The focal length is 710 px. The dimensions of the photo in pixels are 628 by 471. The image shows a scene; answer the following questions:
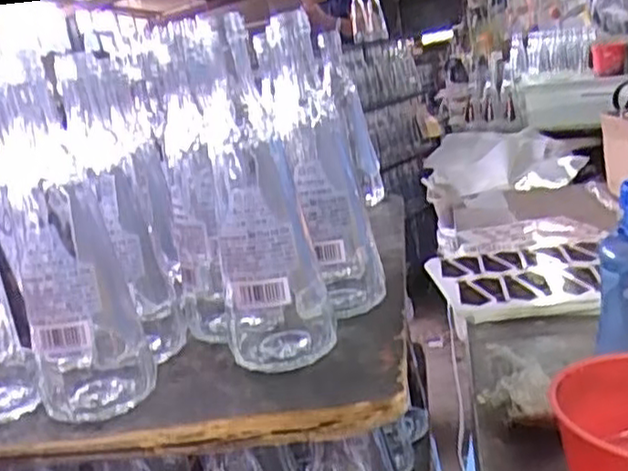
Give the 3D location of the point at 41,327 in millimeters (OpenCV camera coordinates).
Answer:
(-152, 51, 392)

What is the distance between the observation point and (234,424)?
376 mm

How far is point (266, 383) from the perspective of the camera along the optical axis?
422 mm

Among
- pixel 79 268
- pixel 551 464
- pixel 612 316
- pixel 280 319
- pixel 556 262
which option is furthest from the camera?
pixel 556 262

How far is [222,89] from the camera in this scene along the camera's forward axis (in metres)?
0.383

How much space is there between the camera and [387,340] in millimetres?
456

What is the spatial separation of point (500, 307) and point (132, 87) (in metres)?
0.592

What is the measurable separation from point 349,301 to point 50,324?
0.214 m

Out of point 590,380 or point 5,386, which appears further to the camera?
point 590,380

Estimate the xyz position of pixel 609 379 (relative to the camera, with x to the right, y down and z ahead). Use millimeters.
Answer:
(255, 124, 617)

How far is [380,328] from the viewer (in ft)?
1.578

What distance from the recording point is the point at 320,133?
1.773ft

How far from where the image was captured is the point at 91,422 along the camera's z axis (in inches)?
15.99

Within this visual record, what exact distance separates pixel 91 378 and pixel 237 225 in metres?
0.140

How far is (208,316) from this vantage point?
508 mm

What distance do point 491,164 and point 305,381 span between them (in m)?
2.542

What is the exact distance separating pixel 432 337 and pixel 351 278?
2.202m

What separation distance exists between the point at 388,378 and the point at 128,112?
0.279m

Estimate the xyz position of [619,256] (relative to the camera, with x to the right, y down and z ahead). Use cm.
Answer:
(28.2, 1.9, 66.0)

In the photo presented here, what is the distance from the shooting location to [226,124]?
427 millimetres

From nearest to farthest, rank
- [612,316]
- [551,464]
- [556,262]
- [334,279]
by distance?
[334,279] < [551,464] < [612,316] < [556,262]

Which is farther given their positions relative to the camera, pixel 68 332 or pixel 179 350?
pixel 179 350

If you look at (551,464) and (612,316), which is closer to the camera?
(551,464)
